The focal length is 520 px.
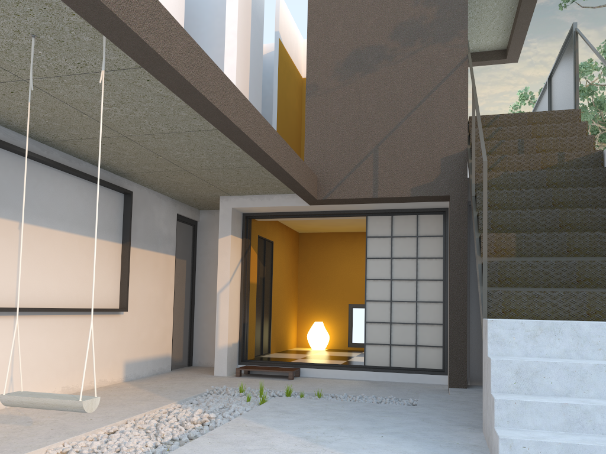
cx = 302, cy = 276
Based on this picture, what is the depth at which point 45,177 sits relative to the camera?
4.45 m

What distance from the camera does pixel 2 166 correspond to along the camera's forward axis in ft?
13.2

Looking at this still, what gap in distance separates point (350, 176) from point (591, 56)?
14.4m

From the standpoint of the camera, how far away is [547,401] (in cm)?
262

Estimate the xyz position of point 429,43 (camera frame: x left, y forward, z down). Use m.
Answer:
(-1.35, 5.58, -2.49)

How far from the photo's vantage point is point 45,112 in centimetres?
371

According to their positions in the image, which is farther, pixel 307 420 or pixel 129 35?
pixel 307 420

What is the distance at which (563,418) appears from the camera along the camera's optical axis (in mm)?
2599

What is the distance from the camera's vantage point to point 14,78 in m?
3.17

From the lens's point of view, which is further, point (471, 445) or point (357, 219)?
point (357, 219)

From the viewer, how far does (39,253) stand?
4391 millimetres

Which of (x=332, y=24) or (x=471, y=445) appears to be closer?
(x=471, y=445)

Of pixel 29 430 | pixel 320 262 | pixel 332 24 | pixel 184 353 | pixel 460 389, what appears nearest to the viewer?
pixel 29 430

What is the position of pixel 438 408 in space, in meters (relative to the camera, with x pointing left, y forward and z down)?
(-1.08, 4.14, 1.05)

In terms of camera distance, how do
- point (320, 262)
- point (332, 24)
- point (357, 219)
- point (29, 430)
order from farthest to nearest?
1. point (320, 262)
2. point (357, 219)
3. point (332, 24)
4. point (29, 430)

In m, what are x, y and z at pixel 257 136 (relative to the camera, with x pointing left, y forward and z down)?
(0.34, 3.88, -1.04)

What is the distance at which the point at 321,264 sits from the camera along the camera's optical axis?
9297mm

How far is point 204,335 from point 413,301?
291 cm

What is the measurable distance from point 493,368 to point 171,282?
463 centimetres

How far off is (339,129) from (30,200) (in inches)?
126

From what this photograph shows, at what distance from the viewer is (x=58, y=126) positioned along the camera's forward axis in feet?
13.1

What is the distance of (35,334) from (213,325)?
3015 millimetres

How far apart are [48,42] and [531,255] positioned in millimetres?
3379
